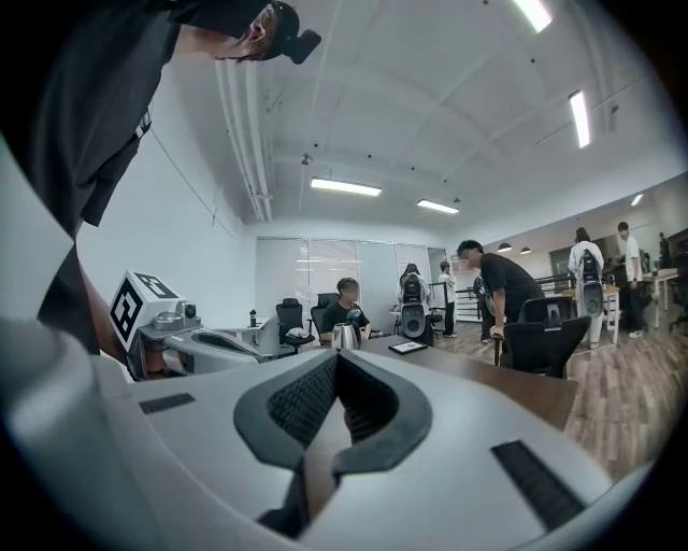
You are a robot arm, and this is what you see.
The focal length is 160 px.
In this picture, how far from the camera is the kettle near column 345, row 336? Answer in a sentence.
That's 2.7 feet.
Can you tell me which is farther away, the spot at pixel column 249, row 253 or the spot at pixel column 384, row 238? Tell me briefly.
Looks like the spot at pixel column 384, row 238.
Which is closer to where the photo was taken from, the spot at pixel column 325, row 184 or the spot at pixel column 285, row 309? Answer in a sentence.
The closer one is the spot at pixel column 325, row 184.
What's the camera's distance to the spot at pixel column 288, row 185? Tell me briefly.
Maybe 11.2 feet.
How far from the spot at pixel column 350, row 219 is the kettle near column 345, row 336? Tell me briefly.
Best guess: 11.4 feet.
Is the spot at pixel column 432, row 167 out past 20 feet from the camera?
nope
